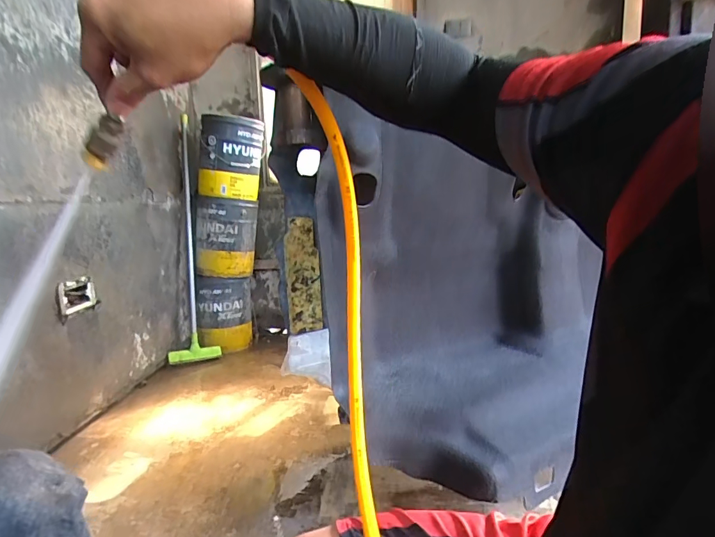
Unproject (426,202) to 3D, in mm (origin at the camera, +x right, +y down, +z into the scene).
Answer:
(153, -145, 939)

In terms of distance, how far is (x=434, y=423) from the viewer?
31.07 inches

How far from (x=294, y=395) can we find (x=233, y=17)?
149.0 cm

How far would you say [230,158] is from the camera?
78.13 inches

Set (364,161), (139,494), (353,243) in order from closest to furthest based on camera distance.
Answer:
(353,243) → (364,161) → (139,494)

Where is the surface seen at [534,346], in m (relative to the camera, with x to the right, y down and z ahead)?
(0.425, 0.187, 1.017)

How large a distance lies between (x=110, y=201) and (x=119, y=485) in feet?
3.102

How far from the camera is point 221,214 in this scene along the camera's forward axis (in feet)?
6.605

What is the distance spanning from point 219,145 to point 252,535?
5.285 feet

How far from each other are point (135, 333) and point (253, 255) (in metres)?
0.672

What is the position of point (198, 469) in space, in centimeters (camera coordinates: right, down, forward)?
(-43.3, 54.8, 115.7)

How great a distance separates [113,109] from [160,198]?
5.484 feet

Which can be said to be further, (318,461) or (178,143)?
(178,143)

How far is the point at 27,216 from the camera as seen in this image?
119.5cm

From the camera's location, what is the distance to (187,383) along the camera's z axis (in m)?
1.756

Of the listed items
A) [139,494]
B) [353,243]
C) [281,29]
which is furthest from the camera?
[139,494]

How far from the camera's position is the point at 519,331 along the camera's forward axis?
1035mm

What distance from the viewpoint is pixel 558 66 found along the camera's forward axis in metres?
0.320

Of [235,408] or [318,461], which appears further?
[235,408]

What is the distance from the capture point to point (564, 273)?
1.081 meters

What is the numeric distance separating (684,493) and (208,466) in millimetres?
1197

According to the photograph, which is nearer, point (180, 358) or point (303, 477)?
point (303, 477)

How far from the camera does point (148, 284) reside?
5.739 ft
